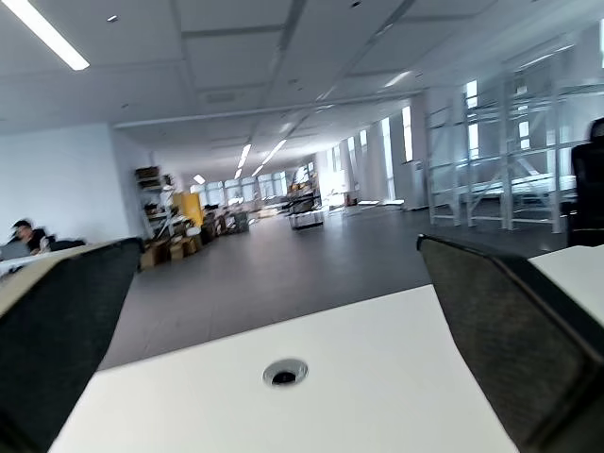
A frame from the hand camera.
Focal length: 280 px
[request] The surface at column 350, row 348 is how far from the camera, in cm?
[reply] 41
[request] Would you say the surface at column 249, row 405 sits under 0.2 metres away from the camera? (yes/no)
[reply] No.
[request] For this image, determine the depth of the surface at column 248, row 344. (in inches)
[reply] 19
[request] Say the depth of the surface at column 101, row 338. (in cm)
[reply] 7
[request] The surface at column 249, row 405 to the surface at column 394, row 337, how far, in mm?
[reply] 224
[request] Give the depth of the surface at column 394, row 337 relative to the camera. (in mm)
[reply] 424
